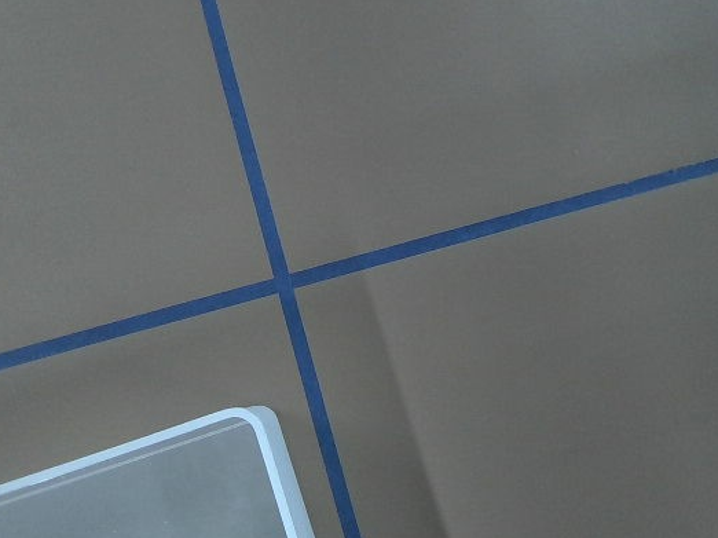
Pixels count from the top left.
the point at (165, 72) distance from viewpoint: 42.1cm
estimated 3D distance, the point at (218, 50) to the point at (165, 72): 3.6cm
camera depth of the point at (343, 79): 42.1cm
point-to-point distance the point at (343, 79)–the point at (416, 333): 17.2cm
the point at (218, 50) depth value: 42.3cm
